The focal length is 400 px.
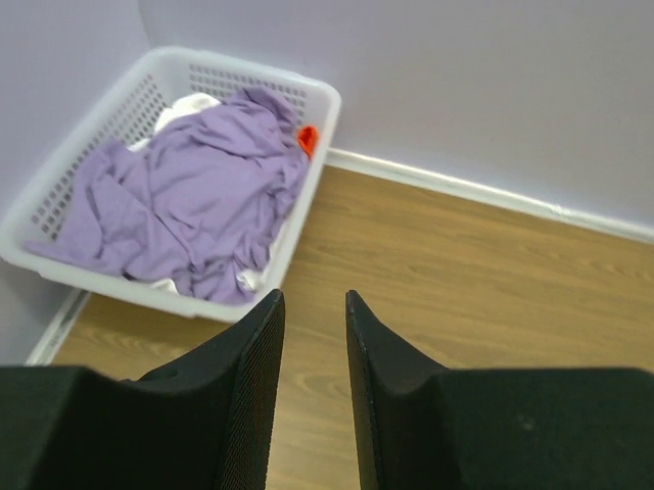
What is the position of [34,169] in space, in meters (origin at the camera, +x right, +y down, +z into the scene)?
(-0.292, -0.079, 0.391)

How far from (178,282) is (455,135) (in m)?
0.403

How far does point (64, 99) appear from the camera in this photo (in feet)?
1.344

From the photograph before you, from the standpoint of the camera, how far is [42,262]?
347mm

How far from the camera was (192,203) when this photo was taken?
1.401 ft

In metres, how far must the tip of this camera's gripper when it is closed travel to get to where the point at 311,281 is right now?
0.339

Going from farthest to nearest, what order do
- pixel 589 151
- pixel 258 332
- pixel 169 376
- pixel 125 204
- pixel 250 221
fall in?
pixel 589 151 → pixel 250 221 → pixel 125 204 → pixel 258 332 → pixel 169 376

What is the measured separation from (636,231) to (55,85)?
30.24 inches

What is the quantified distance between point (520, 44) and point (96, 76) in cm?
47.2

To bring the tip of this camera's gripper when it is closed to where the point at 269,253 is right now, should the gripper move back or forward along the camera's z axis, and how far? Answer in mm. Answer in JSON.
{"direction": "forward", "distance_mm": 276}

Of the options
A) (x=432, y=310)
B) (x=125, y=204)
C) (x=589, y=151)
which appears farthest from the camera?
(x=589, y=151)

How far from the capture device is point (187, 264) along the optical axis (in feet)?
1.329

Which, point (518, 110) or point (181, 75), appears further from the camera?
point (181, 75)

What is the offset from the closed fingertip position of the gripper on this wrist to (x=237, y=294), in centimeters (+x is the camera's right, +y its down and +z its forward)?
(-8.9, 2.7, 26.4)

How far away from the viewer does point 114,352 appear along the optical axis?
1.363 feet

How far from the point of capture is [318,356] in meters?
0.439

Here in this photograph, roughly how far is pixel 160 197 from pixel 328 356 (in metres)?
0.250

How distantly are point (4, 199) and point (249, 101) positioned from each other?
300 mm

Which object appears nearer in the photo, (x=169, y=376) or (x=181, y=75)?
(x=169, y=376)

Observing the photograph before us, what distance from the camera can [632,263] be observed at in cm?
56.0

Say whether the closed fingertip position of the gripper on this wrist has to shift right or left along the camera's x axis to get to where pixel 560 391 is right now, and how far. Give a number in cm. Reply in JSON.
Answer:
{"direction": "right", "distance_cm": 2.6}

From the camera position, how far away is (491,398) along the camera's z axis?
3.2cm

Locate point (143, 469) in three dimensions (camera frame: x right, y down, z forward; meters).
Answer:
(-0.023, 0.027, 0.048)

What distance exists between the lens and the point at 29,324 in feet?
1.396

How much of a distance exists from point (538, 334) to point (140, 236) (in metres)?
0.466

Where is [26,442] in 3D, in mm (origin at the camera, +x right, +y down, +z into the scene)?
(-24, 15, 31)
